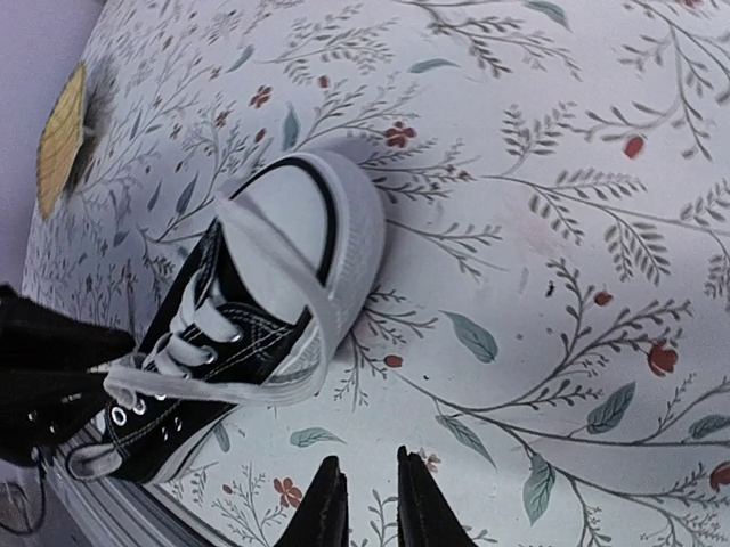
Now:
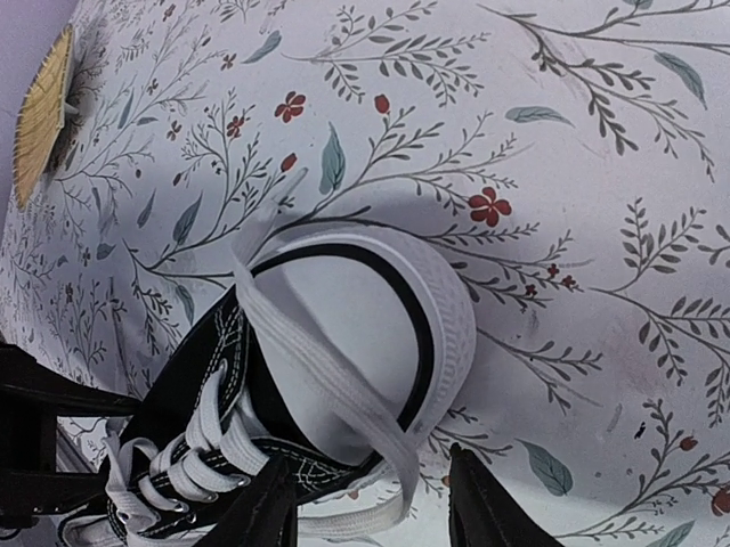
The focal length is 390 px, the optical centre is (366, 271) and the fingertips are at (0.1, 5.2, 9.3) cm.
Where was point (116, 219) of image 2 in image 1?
[130, 209]
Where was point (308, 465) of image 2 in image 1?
[257, 327]
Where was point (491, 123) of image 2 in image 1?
[399, 78]
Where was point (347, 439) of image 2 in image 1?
[286, 301]
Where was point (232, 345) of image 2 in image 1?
[209, 251]
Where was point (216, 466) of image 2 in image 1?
[191, 339]
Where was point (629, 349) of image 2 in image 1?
[523, 219]
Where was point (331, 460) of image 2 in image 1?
[273, 318]
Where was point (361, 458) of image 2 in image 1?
[297, 317]
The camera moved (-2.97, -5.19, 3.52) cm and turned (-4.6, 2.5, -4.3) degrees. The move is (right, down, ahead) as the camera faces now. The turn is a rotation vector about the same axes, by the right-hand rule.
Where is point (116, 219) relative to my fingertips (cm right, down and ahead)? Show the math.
Same point in image 1: (130, 209)
Lens distortion: too large to triangulate
Depth: about 23.1 cm
Right of the camera: about -17.4 cm
Down from the camera: about -3.6 cm
Offset = (right, down, depth) - fingertips = (-17.4, -3.6, 23.1) - (0.1, 5.2, 9.3) = (-17.5, -8.8, 13.8) cm
Would closing now pinch that exact spot? no
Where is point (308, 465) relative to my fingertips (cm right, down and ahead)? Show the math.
Same point in image 1: (257, 327)
Lens distortion: too large to triangulate
Depth: about 10.6 cm
Right of the camera: about -1.7 cm
Down from the camera: about 5.8 cm
Offset = (right, down, depth) - fingertips = (-1.7, 5.8, 10.6) - (0.1, 5.2, 9.3) = (-1.8, 0.6, 1.3) cm
Would closing now pinch that exact spot? maybe
